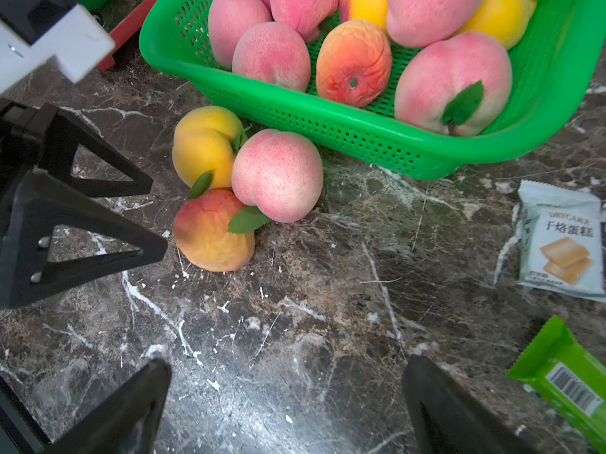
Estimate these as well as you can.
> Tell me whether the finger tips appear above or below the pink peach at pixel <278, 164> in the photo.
below
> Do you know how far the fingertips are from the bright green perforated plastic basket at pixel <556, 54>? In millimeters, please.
236mm
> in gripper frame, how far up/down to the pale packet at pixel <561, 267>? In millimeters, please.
down 22mm
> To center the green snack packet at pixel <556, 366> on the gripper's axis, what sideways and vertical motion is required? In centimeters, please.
right 17.8cm and down 6.7cm
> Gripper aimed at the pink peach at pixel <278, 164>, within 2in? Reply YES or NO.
YES
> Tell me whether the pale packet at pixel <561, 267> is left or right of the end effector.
right
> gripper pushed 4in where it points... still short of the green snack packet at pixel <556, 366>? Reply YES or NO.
NO
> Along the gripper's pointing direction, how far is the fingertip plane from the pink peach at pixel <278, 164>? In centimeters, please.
13.6cm
